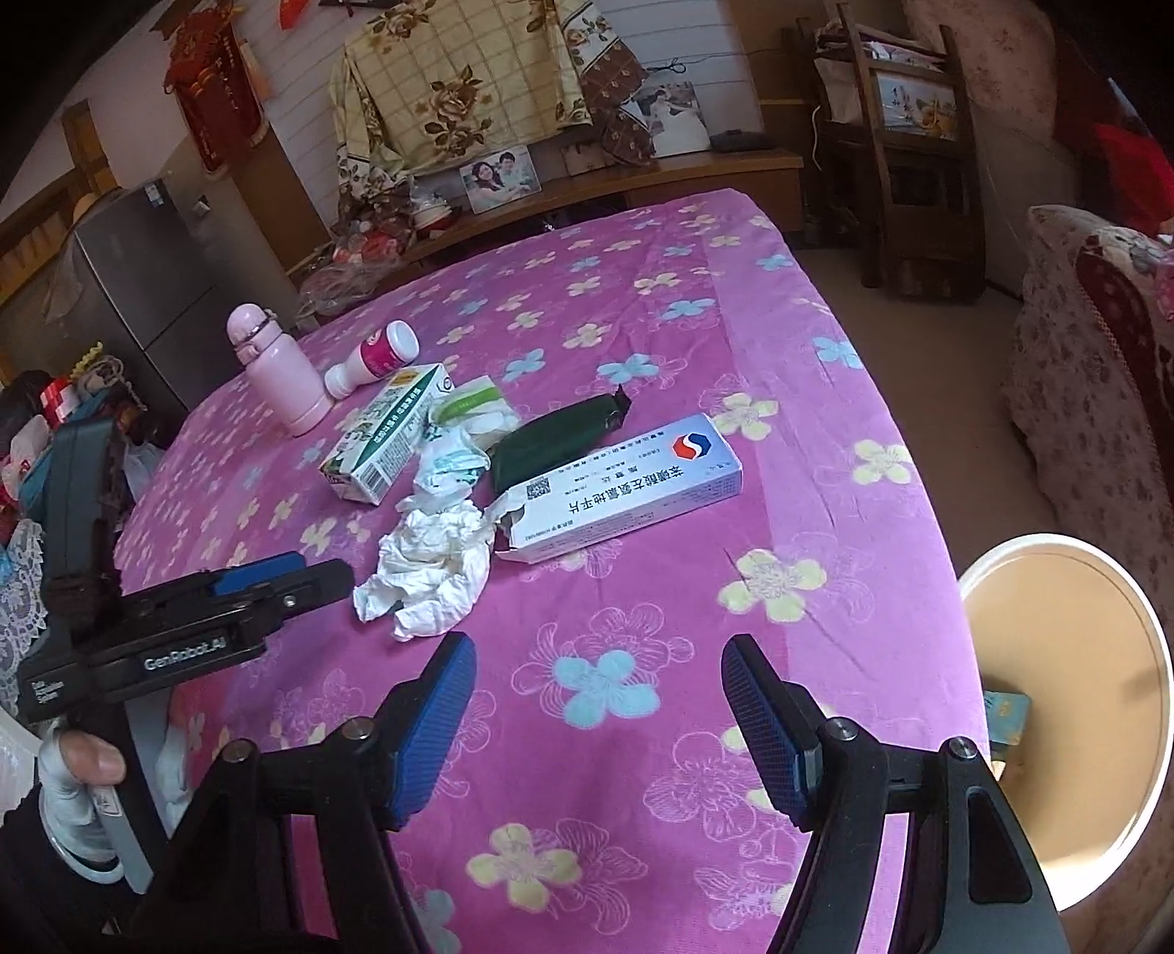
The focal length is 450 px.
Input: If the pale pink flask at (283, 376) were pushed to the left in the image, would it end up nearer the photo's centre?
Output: No.
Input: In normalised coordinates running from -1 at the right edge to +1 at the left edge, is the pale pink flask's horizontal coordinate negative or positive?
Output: Positive.
